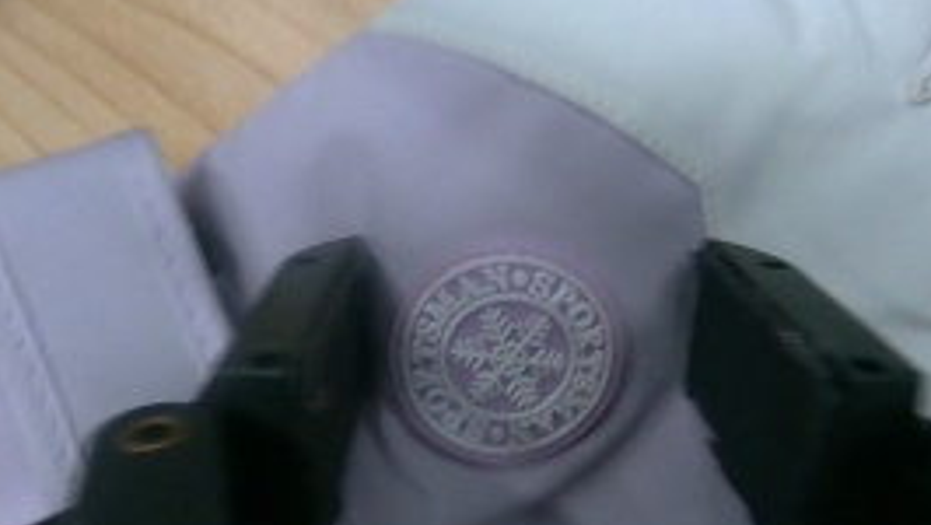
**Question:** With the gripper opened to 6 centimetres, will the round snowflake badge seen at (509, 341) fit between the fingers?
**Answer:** Yes.

